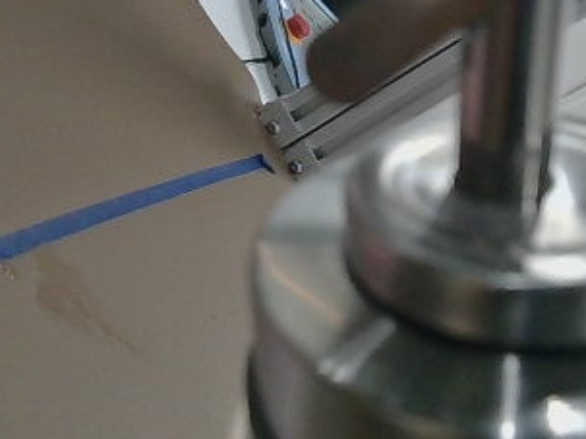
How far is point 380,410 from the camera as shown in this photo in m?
0.148

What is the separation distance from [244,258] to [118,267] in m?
0.120

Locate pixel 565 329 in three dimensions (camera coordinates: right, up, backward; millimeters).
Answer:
(47, -19, -150)

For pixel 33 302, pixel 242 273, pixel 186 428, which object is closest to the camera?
pixel 33 302

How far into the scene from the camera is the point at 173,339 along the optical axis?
0.444m

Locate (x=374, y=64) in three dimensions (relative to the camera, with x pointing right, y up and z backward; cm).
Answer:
(1.5, 2.8, -16.2)

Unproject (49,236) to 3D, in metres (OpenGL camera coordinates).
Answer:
(-0.107, -0.008, -0.408)

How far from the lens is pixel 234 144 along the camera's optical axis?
0.614m

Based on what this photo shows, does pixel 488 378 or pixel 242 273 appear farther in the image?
pixel 242 273

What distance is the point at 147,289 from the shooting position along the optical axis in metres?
0.449

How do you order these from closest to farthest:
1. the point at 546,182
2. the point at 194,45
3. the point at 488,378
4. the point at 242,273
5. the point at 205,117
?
the point at 488,378, the point at 546,182, the point at 242,273, the point at 205,117, the point at 194,45

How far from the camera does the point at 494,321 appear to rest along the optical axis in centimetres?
15.1

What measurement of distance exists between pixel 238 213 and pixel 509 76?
419 millimetres

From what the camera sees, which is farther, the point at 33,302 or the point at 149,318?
the point at 149,318

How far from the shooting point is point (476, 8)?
0.496 feet

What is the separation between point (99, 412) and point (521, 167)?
0.854ft

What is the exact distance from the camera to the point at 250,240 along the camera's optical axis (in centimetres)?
56.2

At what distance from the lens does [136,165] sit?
1.630ft

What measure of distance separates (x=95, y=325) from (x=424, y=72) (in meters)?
0.307

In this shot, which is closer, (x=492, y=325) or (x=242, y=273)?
(x=492, y=325)

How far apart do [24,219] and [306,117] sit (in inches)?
11.09

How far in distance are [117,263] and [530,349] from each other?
1.027 ft

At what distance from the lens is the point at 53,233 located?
1.348 ft
